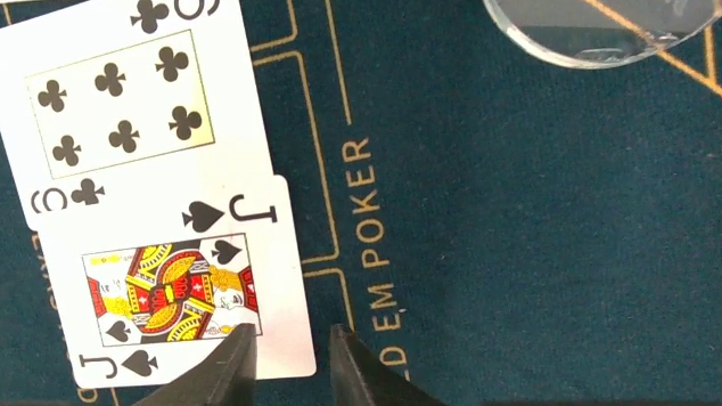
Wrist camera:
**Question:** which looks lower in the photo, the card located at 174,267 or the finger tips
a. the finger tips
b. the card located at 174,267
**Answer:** a. the finger tips

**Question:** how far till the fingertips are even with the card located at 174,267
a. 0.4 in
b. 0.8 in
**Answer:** b. 0.8 in

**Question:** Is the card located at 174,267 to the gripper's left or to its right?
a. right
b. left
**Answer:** b. left

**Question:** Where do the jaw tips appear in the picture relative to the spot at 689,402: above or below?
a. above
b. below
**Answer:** a. above

